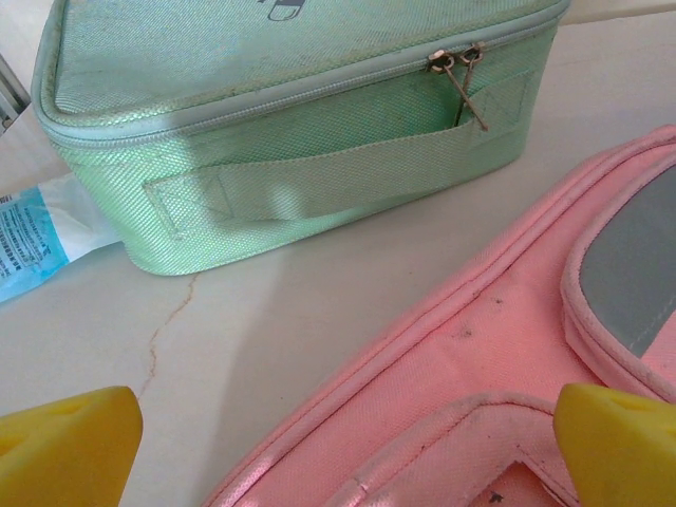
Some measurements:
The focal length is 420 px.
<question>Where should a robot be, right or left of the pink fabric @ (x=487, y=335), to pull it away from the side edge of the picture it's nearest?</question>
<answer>left</answer>
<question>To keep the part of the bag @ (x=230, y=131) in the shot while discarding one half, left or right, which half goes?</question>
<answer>right</answer>
